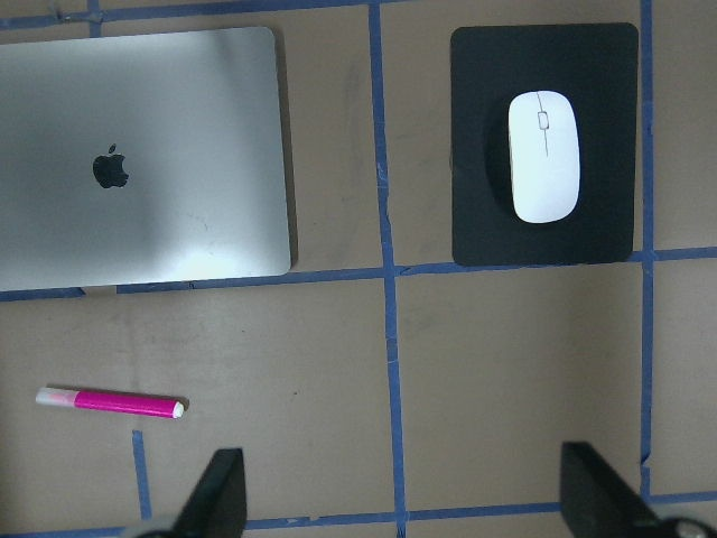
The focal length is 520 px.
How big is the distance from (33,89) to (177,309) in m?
0.228

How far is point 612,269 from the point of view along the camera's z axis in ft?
1.565

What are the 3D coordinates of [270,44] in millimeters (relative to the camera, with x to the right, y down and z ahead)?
(-78, -193, 447)

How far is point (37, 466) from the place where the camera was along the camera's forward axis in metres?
0.498

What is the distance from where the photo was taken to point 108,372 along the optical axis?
48.7 cm

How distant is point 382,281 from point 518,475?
230mm

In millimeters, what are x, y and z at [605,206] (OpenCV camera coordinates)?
(220, -56, 469)

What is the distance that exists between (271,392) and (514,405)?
229mm

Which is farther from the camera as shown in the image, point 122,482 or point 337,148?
point 122,482

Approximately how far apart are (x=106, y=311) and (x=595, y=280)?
17.72 inches

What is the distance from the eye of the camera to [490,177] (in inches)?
18.33

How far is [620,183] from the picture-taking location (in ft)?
1.531

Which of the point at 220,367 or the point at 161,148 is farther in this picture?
the point at 220,367

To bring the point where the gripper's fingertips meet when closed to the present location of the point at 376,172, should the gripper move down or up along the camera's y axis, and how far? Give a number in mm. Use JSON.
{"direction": "up", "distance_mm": 144}

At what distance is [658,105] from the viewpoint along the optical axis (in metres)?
0.460

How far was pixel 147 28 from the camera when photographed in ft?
1.475

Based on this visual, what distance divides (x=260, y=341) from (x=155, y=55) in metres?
0.267

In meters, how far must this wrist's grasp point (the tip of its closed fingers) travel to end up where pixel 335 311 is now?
0.323

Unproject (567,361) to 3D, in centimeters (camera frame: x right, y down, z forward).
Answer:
(19.3, 8.6, 48.7)

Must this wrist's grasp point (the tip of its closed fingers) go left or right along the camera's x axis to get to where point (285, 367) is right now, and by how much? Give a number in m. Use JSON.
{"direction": "left", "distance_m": 0.082}

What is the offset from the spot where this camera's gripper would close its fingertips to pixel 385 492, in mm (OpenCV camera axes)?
(12, 158, 342)

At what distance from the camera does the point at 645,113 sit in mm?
460

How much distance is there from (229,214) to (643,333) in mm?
396

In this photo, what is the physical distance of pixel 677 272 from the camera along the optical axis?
47.8cm
